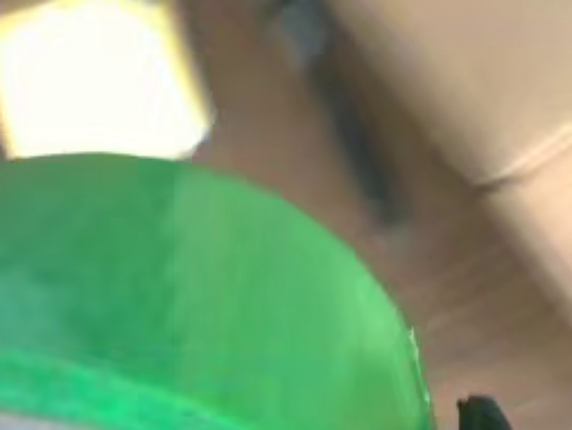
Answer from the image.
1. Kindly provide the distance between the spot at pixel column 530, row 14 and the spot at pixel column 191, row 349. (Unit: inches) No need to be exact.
Around 8 in
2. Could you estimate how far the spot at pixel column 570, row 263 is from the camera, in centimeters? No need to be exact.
Around 30 cm
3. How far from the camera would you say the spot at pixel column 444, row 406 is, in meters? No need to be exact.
Around 0.32 m
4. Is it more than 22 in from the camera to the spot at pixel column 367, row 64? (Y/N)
N
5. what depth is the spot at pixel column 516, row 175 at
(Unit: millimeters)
Around 220 mm
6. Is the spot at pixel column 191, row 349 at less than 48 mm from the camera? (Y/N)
N
